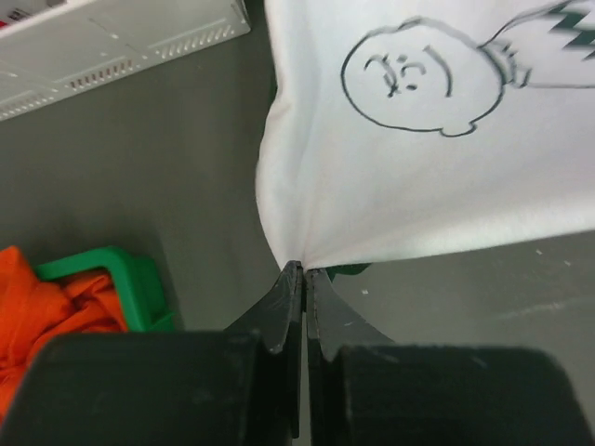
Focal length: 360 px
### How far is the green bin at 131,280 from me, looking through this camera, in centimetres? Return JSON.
{"result_cm": 24.3}

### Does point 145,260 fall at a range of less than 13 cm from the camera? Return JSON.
{"result": false}

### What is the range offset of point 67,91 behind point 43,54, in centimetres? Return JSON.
{"result_cm": 5.6}

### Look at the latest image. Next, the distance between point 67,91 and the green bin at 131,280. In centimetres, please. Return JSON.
{"result_cm": 17.2}

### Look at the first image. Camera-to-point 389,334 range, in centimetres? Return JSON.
{"result_cm": 28.4}

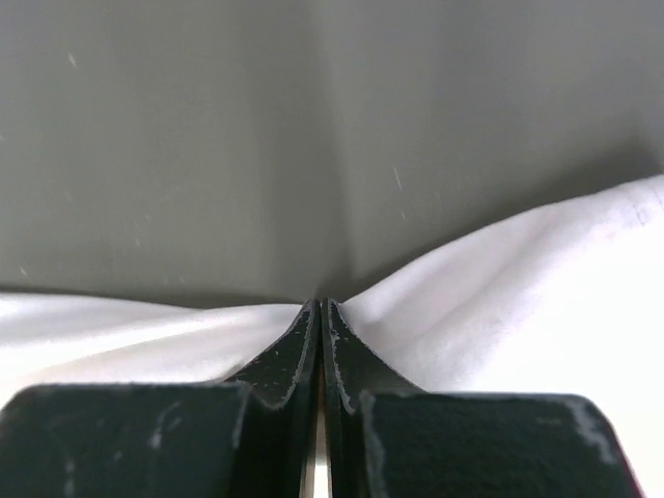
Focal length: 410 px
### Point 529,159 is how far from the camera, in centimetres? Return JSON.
{"result_cm": 13.2}

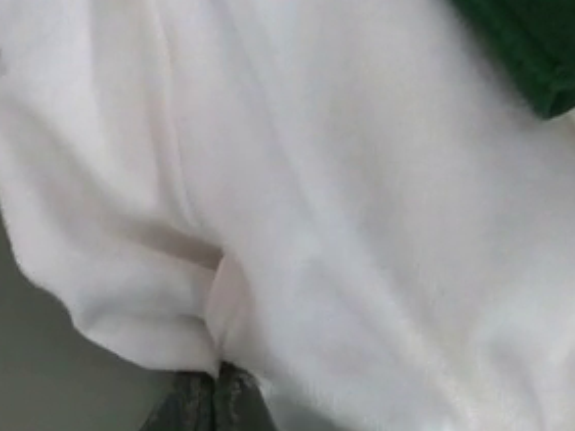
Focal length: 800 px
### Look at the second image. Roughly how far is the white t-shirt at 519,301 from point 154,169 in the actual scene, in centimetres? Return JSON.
{"result_cm": 13.4}

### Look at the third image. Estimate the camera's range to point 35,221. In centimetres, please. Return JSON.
{"result_cm": 12.9}

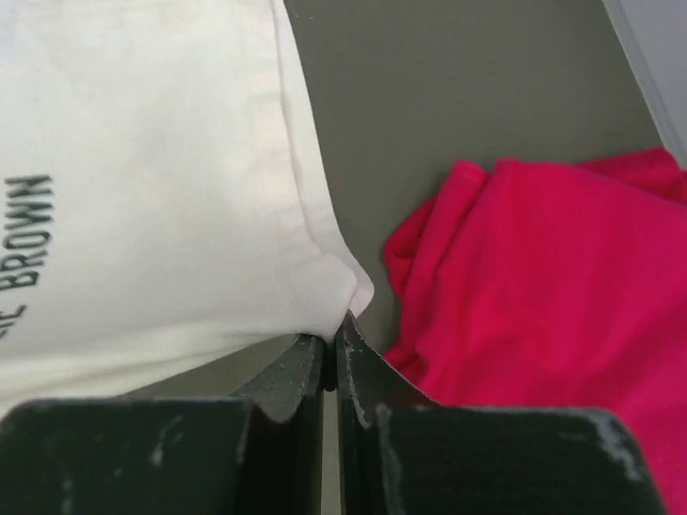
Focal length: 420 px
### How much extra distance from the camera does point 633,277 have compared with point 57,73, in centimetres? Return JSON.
{"result_cm": 5.6}

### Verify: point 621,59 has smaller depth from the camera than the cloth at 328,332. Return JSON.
{"result": false}

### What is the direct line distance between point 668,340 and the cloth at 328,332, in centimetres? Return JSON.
{"result_cm": 24.8}

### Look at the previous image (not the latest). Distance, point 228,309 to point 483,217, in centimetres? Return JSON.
{"result_cm": 4.8}

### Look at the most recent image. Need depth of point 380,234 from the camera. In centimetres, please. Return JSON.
{"result_cm": 31.2}

